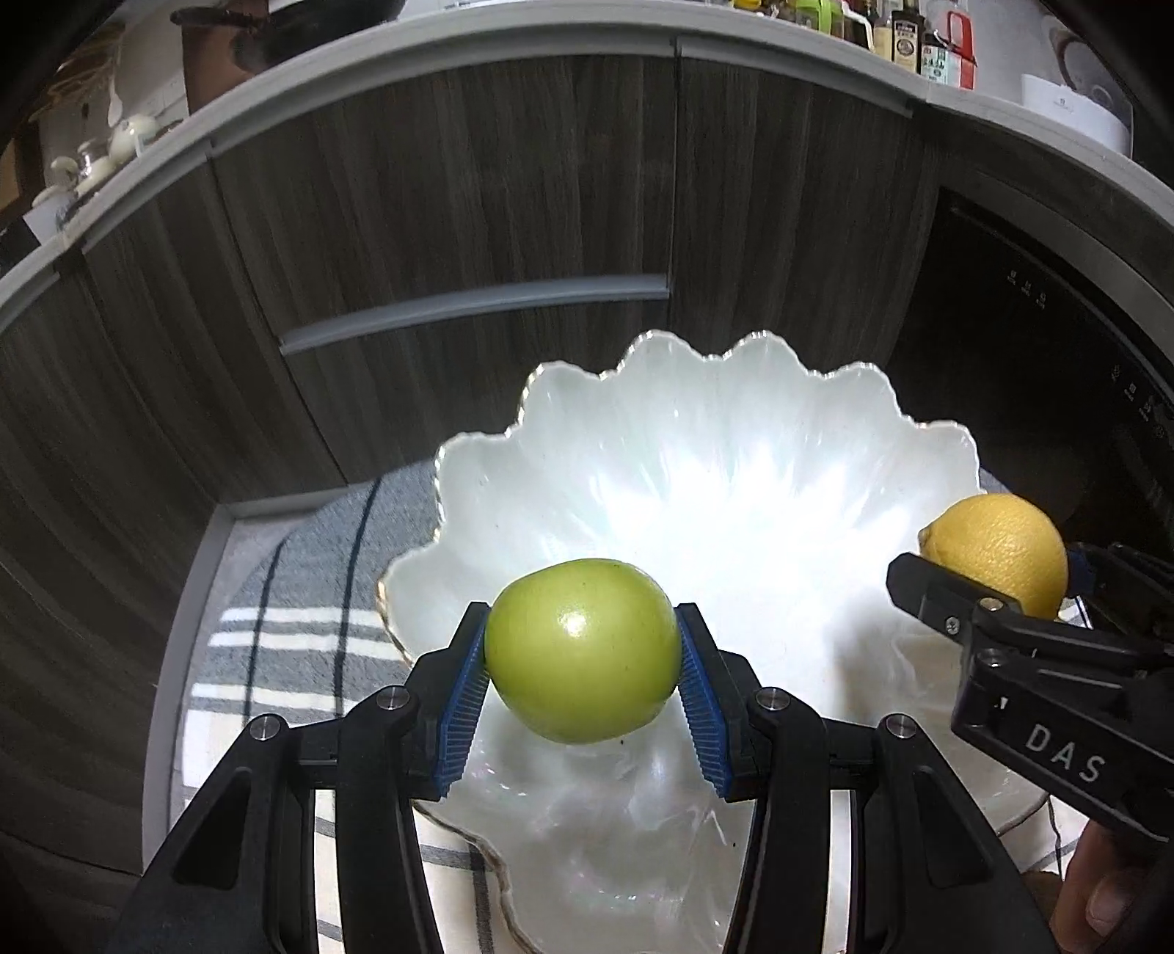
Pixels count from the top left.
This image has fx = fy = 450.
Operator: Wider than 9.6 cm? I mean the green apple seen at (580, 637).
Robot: No
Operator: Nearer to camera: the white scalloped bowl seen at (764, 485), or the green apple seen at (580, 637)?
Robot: green apple
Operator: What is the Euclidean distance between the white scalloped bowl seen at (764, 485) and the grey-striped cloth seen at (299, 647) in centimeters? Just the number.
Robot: 26.1
